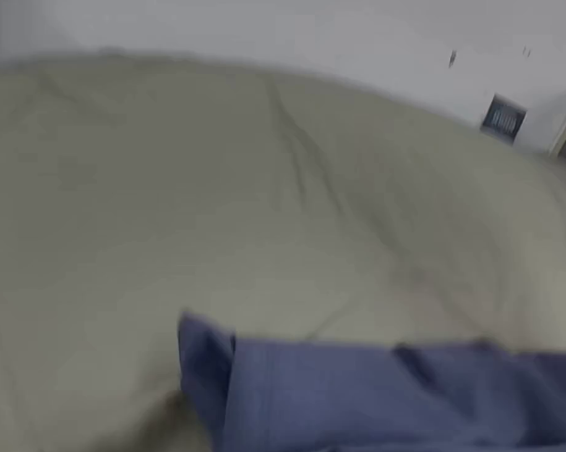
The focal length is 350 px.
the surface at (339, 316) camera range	293 millimeters
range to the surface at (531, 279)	436 millimeters
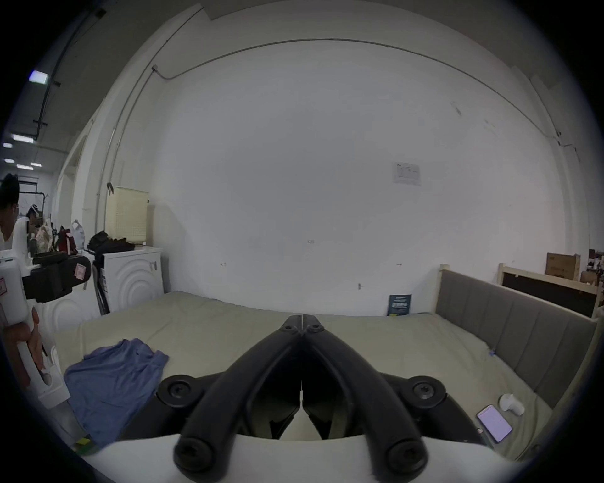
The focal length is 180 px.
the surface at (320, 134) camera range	1133 millimeters
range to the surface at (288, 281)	1176 millimeters
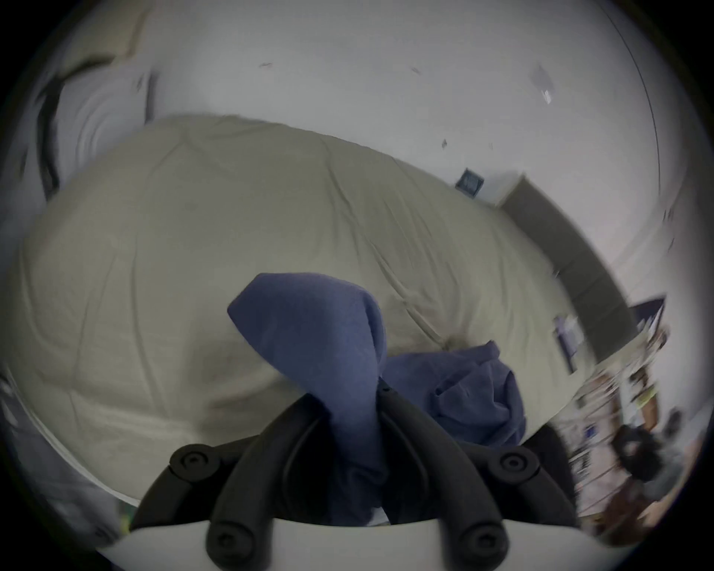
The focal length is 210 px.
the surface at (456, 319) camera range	307 millimeters
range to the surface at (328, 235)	342 millimeters
